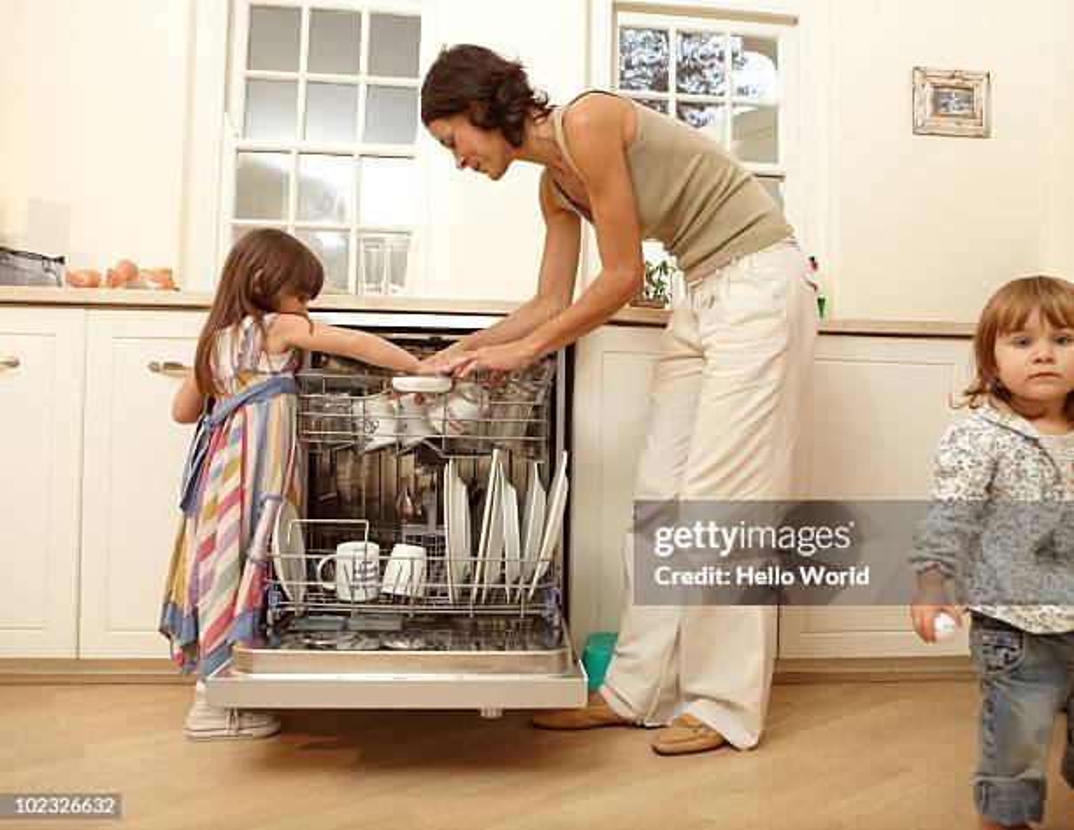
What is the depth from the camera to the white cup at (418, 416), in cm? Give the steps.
Edges: (405, 393), (413, 446)
Actual span across the line of sight ≈ 10.1 cm
Apparent span = sqrt((413 - 405)^2 + (446 - 393)^2) = 54 px
Focal length ≈ 860 px
Distance = focal length * actual span / apparent span = 860 * 10.1 / 54 = 160.9 cm
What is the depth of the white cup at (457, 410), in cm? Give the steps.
Edges: (429, 406), (487, 406)
Actual span across the line of sight ≈ 10.9 cm
Apparent span = 487 - 429 = 58 px
Distance = focal length * actual span / apparent span = 860 * 10.9 / 58 = 161.6 cm
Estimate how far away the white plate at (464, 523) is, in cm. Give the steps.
Edges: (460, 476), (463, 583)
Actual span across the line of sight ≈ 19.6 cm
Apparent span = sqrt((463 - 460)^2 + (583 - 476)^2) = 107 px
Distance = focal length * actual span / apparent span = 860 * 19.6 / 107 = 157.5 cm
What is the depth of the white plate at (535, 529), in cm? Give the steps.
Edges: (536, 462), (525, 582)
Actual span across the line of sight ≈ 22.8 cm
Apparent span = sqrt((536 - 525)^2 + (582 - 462)^2) = 121 px
Distance = focal length * actual span / apparent span = 860 * 22.8 / 121 = 162.0 cm
